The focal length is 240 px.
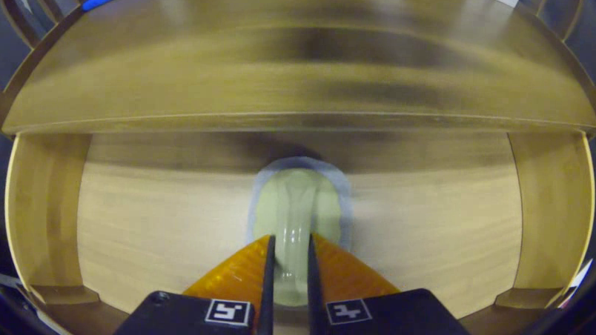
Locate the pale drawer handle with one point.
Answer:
(294, 221)

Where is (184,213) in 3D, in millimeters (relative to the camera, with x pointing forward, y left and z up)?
(172, 89, -44)

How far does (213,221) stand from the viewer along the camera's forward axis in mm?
170

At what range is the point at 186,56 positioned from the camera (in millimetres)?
94

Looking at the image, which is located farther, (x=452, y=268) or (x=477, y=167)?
(x=477, y=167)

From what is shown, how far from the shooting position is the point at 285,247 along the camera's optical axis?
138 millimetres

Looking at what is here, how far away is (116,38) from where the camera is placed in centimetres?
10.7

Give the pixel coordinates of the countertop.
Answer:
[298,58]

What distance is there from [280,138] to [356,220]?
9.3 centimetres

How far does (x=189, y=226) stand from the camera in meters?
0.169

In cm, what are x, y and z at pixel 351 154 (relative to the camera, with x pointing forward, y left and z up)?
(18.2, -4.1, 1.1)

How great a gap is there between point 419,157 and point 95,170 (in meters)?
0.312

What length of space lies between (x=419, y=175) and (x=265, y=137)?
13.1cm

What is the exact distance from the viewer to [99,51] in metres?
0.103

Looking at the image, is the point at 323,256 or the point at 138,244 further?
the point at 138,244

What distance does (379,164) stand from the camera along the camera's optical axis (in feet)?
0.590

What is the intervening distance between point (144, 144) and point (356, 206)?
194mm

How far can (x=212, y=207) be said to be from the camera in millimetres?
173

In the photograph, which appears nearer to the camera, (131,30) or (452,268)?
(131,30)
